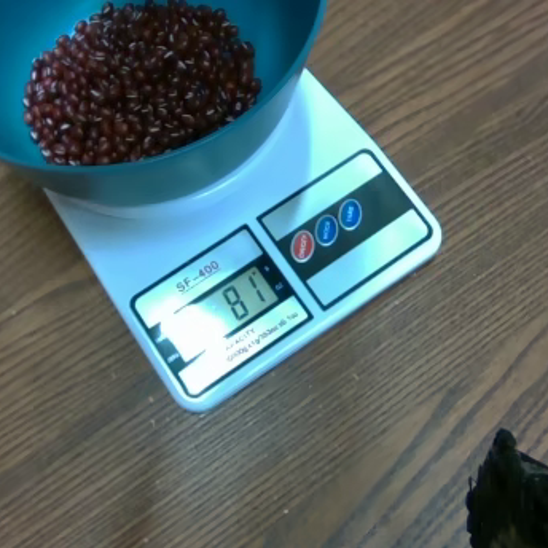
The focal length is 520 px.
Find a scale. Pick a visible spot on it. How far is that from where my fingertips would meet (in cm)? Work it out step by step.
Where the fingertips would meet: pixel (234, 471), depth: about 9.5 cm
Scale: pixel (239, 265), depth: about 24.9 cm
Forward = object depth - fingertip depth = 24.9 - 9.5 = 15.4 cm
Right of the fingertips: about 0.1 cm
Down from the fingertips: about -4.5 cm
Total distance = sqrt(forward^2 + right^2 + down^2) = sqrt(15.4^2 + 0.1^2 + (-4.5)^2) = 16.0 cm
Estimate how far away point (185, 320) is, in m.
0.243
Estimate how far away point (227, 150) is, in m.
0.196
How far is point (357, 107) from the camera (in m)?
0.296
